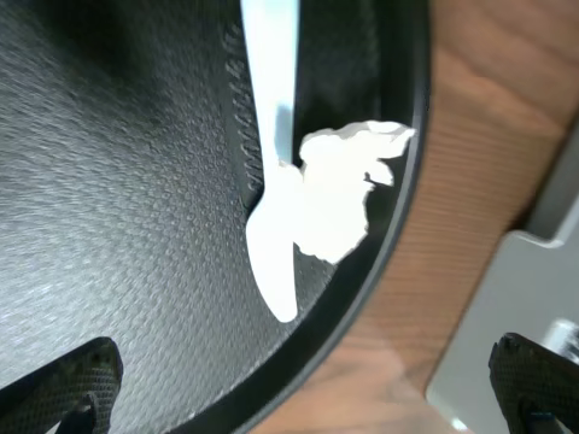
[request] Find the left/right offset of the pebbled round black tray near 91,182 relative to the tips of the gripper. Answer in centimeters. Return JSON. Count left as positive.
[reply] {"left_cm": 8.1}
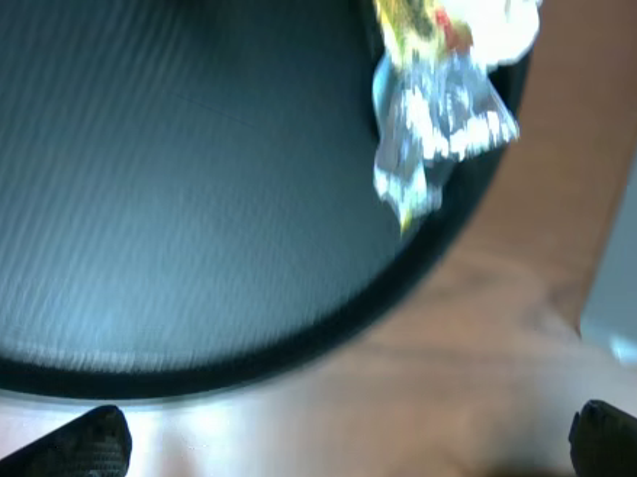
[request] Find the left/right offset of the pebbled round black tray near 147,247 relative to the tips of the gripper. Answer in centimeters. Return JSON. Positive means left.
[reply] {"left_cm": 10.0}
